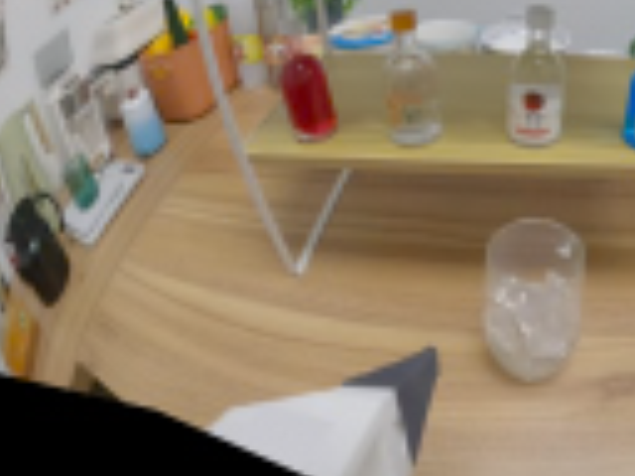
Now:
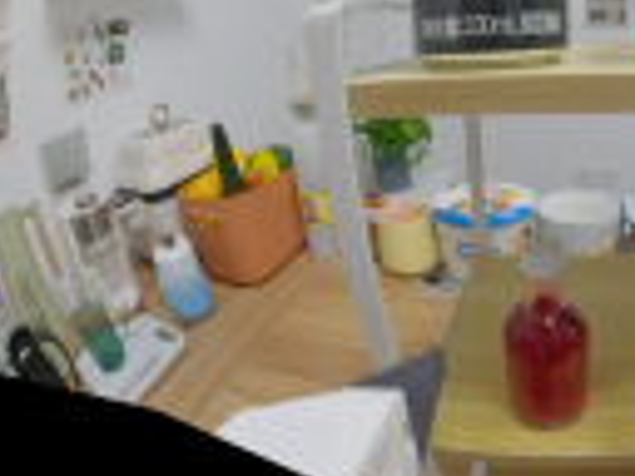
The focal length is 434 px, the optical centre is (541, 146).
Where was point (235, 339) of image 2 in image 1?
[179, 159]
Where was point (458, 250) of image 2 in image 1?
hidden
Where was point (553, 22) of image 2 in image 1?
out of view
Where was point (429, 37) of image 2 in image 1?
out of view
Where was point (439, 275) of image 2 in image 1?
hidden
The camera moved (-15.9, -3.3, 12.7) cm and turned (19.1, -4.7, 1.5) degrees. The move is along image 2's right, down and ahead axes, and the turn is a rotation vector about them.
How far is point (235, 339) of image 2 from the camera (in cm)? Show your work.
Same point in image 1: (179, 159)
Lens distortion: too large to triangulate
Estimated depth ≈ 40.8 cm
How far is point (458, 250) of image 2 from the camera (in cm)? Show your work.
Same point in image 1: hidden, so can't triangulate
Estimated depth ≈ 55.3 cm
